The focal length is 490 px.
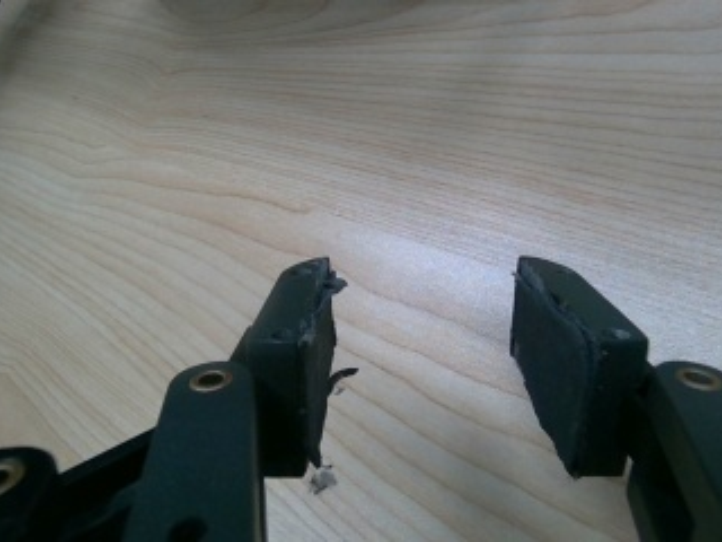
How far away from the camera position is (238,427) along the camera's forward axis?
6.1 cm

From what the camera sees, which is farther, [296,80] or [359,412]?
[296,80]

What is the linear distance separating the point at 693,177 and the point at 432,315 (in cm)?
7.5

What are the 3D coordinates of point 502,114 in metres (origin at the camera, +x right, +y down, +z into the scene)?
(0.044, -0.049, 0.151)

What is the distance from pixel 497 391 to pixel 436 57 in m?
0.118

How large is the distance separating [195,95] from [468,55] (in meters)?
0.140

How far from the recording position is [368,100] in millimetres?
182

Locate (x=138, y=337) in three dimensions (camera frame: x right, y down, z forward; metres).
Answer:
(-0.088, 0.026, 0.198)

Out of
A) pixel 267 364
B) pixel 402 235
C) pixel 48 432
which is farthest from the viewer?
pixel 48 432

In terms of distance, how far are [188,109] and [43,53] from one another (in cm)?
20.9

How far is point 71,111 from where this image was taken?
1.009ft

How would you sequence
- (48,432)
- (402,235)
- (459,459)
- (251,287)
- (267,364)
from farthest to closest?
(48,432) → (251,287) → (402,235) → (459,459) → (267,364)

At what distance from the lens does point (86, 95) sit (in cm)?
30.4

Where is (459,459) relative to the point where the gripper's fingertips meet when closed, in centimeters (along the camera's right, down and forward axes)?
(1.0, 4.1, 0.9)

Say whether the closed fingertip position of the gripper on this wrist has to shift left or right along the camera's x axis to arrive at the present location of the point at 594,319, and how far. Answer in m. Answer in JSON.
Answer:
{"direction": "right", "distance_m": 0.020}

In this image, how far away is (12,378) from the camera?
0.232m

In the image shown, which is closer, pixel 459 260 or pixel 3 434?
pixel 459 260

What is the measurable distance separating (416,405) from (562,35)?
0.122 metres

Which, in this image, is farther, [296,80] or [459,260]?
[296,80]

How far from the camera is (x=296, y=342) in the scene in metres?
0.072

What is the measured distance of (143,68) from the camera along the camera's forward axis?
0.281m

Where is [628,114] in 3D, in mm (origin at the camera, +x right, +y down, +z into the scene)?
(74, -43, 131)

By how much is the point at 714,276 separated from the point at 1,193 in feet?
1.214

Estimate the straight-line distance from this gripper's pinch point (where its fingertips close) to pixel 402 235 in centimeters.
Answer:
4.5

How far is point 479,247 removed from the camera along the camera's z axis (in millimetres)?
139

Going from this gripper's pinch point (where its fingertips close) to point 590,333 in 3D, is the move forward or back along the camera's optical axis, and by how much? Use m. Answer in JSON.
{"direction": "back", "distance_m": 0.043}

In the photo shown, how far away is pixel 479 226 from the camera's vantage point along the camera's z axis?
141 millimetres
